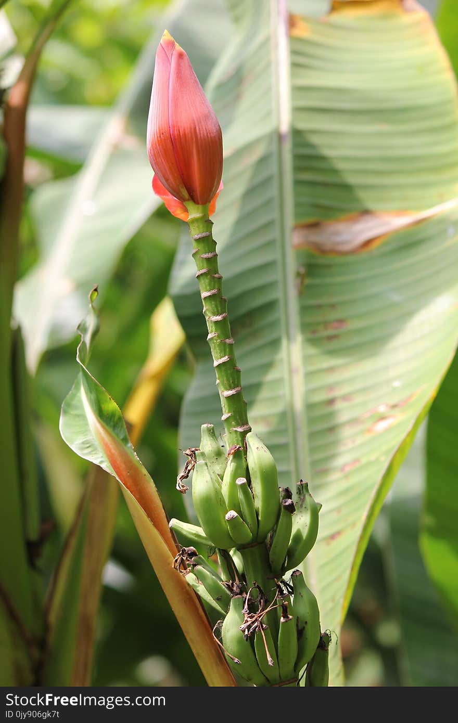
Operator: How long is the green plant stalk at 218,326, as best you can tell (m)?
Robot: I'd guess 0.159 meters.
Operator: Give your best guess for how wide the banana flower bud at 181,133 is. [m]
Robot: Roughly 0.047 meters.
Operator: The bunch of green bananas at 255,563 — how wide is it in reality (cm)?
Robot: Somewhere near 8.6 centimeters.
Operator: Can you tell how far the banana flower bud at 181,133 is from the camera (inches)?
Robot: 25.8 inches from the camera.
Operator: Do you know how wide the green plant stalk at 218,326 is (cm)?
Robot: That'd be about 1.4 centimeters.
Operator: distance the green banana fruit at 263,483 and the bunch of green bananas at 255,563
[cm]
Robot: They're about 6.1 centimeters apart.
